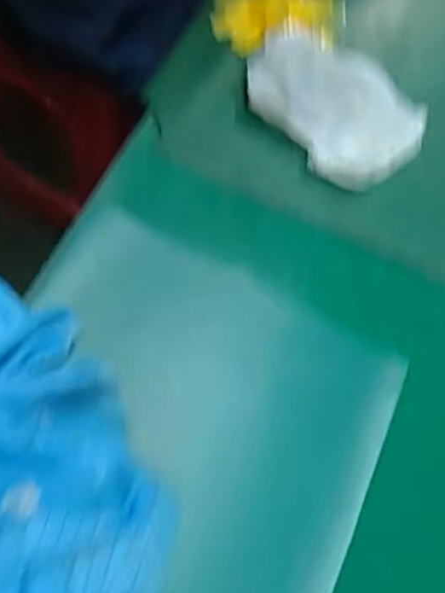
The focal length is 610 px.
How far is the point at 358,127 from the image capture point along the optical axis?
461 millimetres

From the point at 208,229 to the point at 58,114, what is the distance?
0.54 m

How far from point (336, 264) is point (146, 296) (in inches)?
5.23

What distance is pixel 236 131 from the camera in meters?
0.45

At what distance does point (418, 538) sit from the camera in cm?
41.0

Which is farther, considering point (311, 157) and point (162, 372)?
point (311, 157)

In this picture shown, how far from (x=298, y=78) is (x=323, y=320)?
0.18 m

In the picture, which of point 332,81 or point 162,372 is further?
point 332,81

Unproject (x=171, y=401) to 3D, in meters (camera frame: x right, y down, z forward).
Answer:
(-0.034, 0.066, 0.405)

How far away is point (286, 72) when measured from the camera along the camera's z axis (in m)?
0.46

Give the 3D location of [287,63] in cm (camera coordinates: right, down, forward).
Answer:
(5.1, -17.8, 45.6)

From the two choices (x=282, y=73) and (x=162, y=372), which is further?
(x=282, y=73)

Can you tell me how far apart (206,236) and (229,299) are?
0.05 m

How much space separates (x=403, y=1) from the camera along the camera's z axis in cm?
58.0

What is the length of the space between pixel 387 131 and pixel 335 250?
0.11 meters

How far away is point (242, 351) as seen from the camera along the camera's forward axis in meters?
0.42

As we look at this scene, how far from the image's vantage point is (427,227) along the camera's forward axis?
45.1cm

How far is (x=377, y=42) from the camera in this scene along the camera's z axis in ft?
1.95

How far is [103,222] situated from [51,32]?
0.40m

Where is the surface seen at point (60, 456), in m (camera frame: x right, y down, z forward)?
(-0.061, 0.059, 0.234)

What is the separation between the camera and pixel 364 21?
1.907 feet
